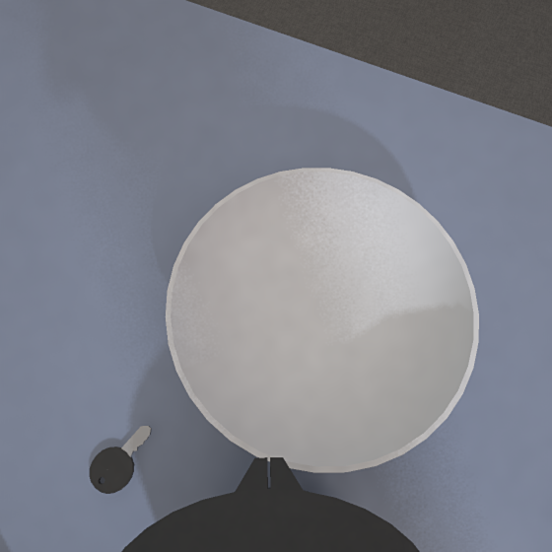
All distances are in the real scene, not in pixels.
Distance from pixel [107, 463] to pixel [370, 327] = 7.3 inches
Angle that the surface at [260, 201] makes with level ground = 59°
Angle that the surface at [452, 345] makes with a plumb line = 32°
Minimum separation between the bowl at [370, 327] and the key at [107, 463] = 2.0 inches
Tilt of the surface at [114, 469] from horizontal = 0°
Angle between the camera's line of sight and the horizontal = 71°
